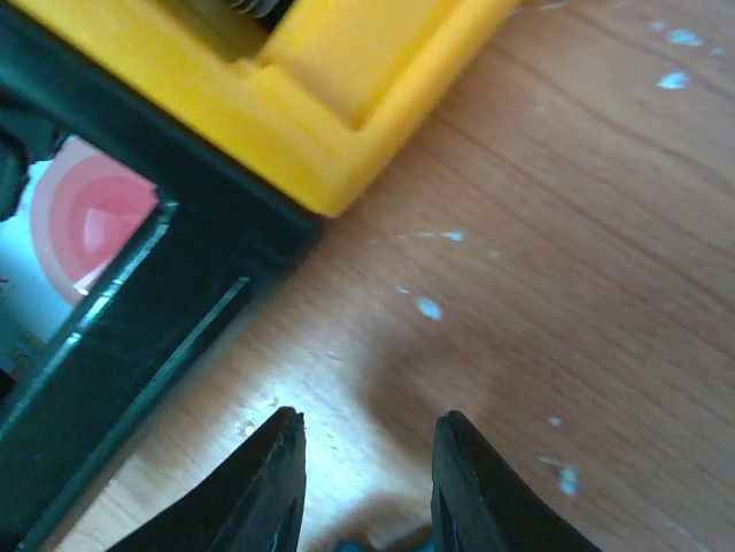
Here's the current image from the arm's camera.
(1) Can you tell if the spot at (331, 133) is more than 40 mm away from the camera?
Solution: Yes
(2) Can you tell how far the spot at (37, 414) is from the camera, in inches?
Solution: 3.3 in
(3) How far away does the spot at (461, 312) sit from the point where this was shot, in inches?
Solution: 4.2 in
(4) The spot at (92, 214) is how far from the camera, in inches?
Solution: 5.1 in
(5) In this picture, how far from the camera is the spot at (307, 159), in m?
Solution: 0.076 m
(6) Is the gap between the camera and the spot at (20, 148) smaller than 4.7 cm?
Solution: No
